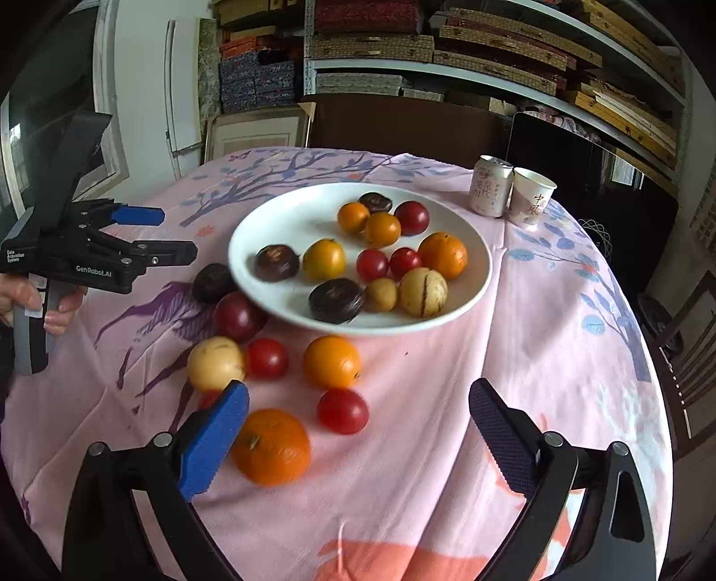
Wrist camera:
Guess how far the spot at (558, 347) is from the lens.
I'd estimate 200 mm.

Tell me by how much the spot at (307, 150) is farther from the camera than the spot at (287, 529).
480 mm more distance.

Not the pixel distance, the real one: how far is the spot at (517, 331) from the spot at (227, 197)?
Looks like 460 mm.

